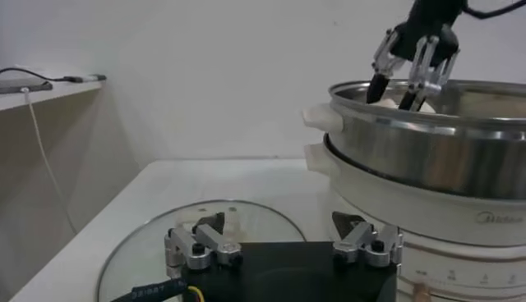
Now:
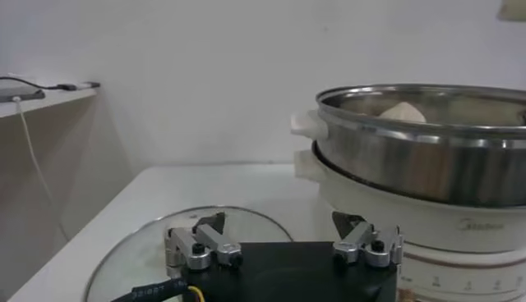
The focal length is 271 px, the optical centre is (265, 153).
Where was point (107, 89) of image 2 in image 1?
[112, 82]
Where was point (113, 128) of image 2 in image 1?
[119, 121]
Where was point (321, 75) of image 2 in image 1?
[329, 69]
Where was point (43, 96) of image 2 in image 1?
[50, 87]
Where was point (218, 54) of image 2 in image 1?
[225, 48]
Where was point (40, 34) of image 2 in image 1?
[46, 25]
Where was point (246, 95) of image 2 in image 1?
[253, 89]
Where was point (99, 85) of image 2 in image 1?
[105, 78]
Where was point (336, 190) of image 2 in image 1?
[350, 184]
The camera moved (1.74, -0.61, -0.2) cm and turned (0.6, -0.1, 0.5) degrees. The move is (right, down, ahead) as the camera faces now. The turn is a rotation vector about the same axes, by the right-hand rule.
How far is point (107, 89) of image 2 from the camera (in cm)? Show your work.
Match in image 1: (112, 82)
Lens distortion: small
Corrected for the turn = (112, 82) rotated by (-0.6, 0.1, -0.5) degrees = (112, 86)
Disparity in x = 112 - 107 = 5 px, too small to triangulate
Depth by eye ≈ 65.3 cm
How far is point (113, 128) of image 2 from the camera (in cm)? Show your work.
Match in image 1: (119, 121)
Lens distortion: small
Corrected for the turn = (119, 121) rotated by (-0.6, 0.1, -0.5) degrees = (120, 125)
Disparity in x = 120 - 113 = 7 px, too small to triangulate
Depth by eye ≈ 68.6 cm
